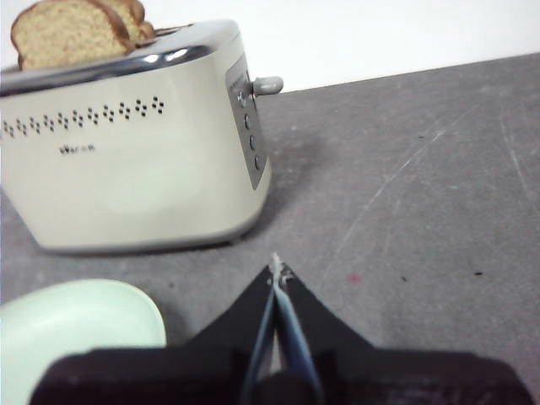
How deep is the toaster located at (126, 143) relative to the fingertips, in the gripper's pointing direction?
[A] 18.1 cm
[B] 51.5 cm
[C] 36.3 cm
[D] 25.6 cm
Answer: A
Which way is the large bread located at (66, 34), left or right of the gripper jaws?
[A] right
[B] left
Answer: B
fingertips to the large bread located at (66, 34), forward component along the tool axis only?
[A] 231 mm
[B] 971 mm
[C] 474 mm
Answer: A
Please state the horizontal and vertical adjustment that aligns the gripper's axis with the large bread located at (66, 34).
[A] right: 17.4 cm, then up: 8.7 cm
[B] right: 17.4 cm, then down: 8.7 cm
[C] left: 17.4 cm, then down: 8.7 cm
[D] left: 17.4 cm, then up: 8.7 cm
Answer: D
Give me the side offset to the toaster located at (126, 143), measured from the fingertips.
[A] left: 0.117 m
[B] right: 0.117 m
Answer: A
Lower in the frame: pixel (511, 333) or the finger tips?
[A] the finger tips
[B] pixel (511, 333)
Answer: B
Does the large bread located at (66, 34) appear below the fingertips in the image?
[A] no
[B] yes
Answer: A
